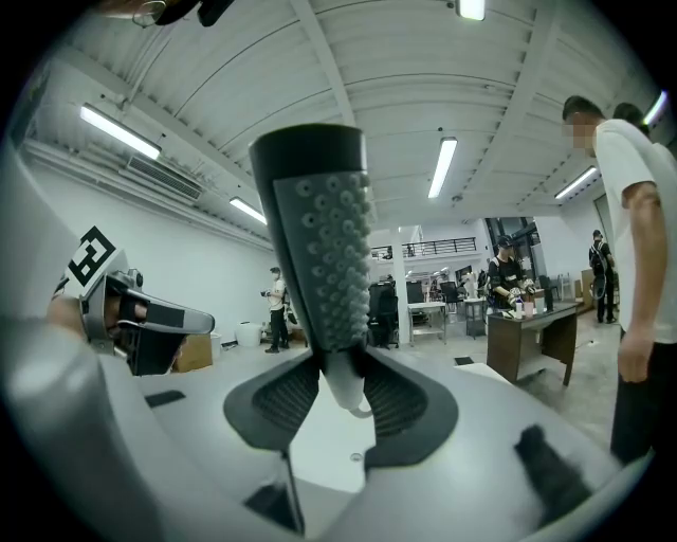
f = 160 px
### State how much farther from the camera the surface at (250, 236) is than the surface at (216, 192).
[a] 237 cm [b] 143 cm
b

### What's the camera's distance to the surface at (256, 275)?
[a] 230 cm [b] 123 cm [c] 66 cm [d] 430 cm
d

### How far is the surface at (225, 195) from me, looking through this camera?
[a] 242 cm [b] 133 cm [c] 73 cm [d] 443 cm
a

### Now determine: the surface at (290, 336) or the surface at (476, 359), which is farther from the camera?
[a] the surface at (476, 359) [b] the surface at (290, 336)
b

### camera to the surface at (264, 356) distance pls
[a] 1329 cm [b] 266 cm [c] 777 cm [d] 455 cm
b

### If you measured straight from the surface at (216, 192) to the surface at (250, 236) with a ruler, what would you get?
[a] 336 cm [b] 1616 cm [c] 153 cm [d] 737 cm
c

